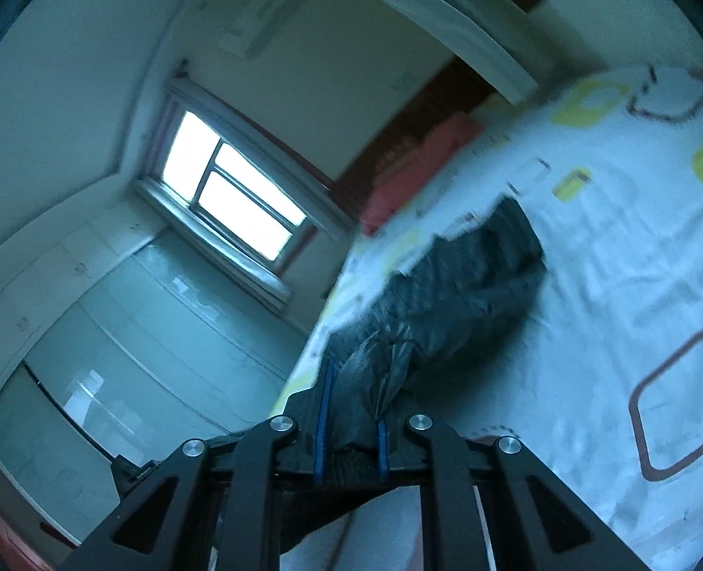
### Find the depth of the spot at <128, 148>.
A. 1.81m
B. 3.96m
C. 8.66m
A

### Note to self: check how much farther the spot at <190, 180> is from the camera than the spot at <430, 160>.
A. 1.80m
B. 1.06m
B

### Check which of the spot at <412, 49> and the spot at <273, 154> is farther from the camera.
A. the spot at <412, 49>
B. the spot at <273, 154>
B

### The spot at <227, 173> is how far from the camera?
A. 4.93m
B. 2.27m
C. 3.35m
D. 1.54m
B

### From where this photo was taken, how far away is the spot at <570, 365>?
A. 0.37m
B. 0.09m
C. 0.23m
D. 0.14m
C

